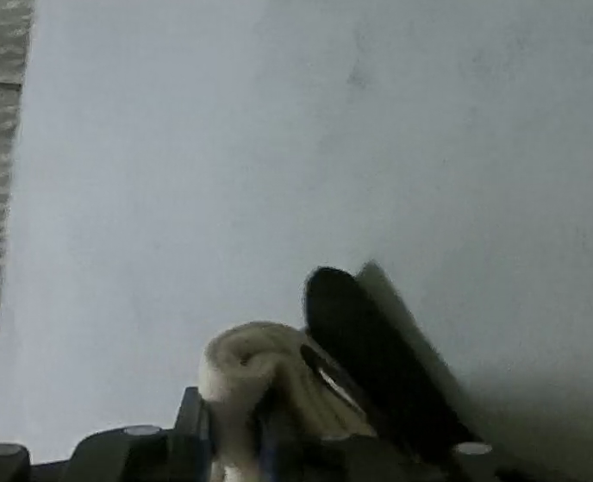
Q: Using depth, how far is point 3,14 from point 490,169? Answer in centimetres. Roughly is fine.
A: 216
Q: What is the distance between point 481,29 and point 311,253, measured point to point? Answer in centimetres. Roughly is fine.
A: 9
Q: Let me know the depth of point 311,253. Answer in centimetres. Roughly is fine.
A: 20
